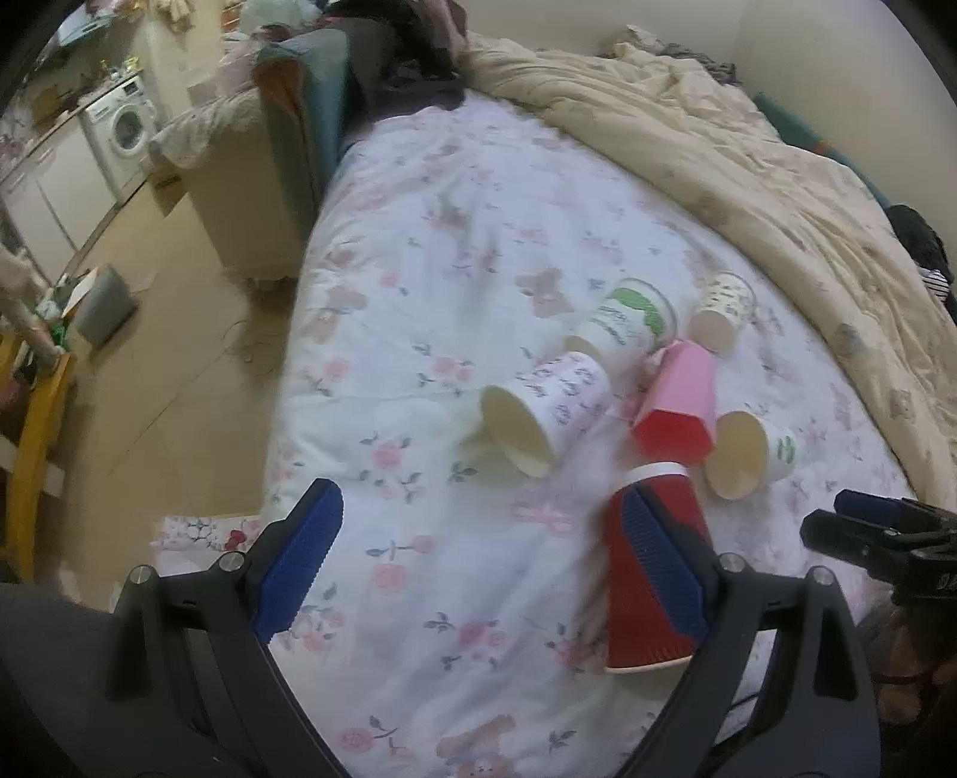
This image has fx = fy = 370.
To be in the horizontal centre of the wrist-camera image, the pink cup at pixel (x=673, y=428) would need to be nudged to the left.
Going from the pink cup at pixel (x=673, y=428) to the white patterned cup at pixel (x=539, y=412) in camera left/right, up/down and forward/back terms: 4 in left, 1 in up and 1 in back.
